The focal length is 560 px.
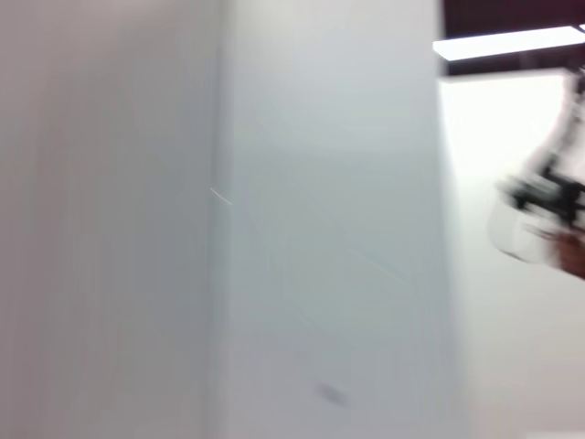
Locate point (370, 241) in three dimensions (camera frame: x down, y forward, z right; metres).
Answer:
(0.031, 0.863, 0.131)

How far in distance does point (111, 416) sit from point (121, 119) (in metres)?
0.36

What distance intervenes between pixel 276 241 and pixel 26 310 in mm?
429

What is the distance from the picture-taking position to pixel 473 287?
1728 millimetres

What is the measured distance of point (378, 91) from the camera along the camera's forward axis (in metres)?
0.91

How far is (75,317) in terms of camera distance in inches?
23.83

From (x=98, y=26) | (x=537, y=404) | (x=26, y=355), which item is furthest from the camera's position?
(x=537, y=404)

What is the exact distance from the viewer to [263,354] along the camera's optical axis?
87.1cm

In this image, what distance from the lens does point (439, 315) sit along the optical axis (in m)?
0.82

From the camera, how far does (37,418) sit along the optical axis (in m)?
0.55

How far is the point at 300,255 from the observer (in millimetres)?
885

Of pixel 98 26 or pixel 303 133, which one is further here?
pixel 303 133

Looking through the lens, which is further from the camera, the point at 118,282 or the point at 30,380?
the point at 118,282

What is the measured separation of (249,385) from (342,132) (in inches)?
16.94

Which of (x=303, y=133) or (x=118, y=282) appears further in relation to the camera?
(x=303, y=133)

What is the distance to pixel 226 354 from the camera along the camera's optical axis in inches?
34.79

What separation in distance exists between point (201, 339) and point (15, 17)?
49.0cm

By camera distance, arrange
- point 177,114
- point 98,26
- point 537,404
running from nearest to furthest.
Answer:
point 98,26 → point 177,114 → point 537,404

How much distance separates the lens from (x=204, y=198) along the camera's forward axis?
34.19 inches

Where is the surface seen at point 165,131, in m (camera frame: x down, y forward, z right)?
(-0.127, 0.783, -0.169)

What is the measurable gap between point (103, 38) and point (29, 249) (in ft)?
0.91

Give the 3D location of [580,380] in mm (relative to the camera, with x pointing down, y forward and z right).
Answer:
(452, 1595, 835)

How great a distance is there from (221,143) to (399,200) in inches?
12.06
